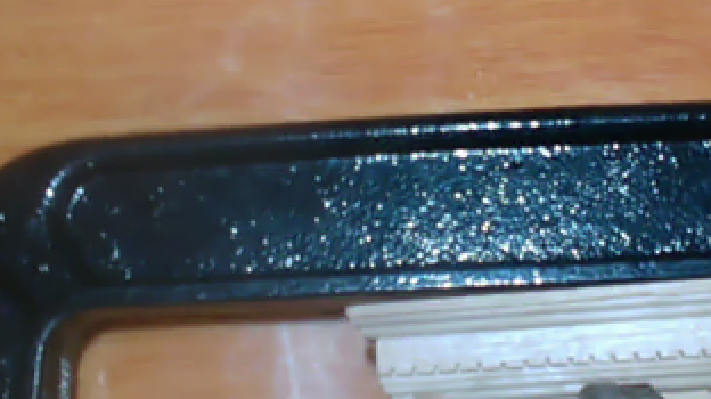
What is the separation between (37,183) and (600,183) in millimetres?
137

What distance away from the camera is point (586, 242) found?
240 mm

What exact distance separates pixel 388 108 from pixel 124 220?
7.2 centimetres

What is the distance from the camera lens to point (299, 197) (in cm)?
25.2

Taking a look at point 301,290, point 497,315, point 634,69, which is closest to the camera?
point 497,315

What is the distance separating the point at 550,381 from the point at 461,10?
0.105m

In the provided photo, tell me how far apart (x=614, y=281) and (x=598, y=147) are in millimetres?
34

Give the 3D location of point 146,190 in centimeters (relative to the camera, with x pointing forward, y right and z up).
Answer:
(25.7, -5.1, 0.2)

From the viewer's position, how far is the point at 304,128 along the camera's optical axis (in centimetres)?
25.6

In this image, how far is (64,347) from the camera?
0.253 meters

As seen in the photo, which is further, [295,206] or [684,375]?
[295,206]

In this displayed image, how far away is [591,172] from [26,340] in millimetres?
139

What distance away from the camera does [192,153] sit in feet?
0.846

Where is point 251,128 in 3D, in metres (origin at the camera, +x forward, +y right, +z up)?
(0.258, -0.026, 0.018)

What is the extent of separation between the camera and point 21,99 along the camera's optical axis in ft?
0.923

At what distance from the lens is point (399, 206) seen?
24.8 cm

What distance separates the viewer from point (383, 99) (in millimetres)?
270

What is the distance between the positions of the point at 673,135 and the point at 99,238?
0.463ft

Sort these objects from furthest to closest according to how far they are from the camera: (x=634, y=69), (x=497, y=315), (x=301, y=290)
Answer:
(x=634, y=69) > (x=301, y=290) > (x=497, y=315)

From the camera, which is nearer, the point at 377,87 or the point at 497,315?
the point at 497,315

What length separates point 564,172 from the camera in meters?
0.246

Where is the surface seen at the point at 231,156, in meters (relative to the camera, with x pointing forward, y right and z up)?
(0.257, -0.030, 0.011)
